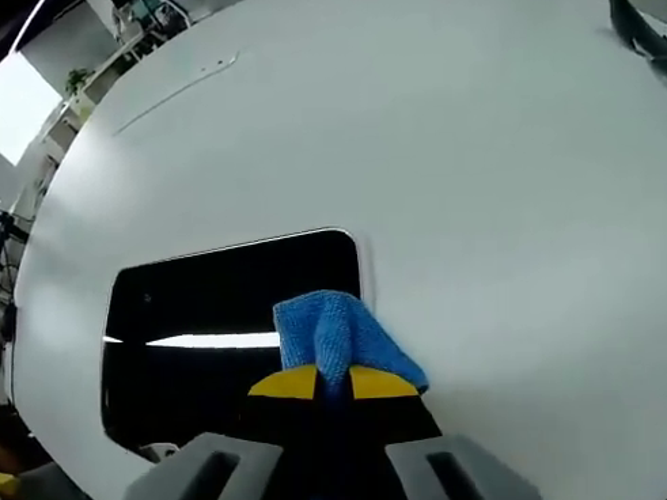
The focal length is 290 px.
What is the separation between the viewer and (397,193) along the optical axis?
0.17 metres

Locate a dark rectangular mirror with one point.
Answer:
(213, 324)

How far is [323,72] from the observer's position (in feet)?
0.82

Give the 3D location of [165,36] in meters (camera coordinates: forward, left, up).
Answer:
(2.058, 1.806, 2.340)

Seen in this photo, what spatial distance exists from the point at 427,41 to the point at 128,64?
3866mm

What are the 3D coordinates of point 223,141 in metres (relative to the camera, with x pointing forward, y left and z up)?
(0.242, 0.103, 0.102)

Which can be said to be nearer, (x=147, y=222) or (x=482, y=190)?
(x=482, y=190)

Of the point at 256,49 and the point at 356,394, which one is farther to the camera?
the point at 256,49

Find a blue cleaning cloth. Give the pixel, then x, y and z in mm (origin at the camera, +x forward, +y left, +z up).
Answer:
(336, 333), at (110, -1, -33)

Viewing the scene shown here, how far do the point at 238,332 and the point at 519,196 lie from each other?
0.18 m

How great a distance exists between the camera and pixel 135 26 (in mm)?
1949

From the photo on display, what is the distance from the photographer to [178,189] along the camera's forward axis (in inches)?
9.21

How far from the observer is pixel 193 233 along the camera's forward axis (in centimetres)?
20.2

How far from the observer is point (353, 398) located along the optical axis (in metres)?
0.08

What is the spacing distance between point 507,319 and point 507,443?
65 millimetres

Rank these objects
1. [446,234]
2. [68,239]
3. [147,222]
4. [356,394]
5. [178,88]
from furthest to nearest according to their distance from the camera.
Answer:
[178,88]
[68,239]
[147,222]
[446,234]
[356,394]

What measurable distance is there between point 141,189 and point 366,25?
13.52 inches

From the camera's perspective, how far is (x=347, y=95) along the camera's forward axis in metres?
0.22

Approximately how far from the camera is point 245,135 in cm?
23.6
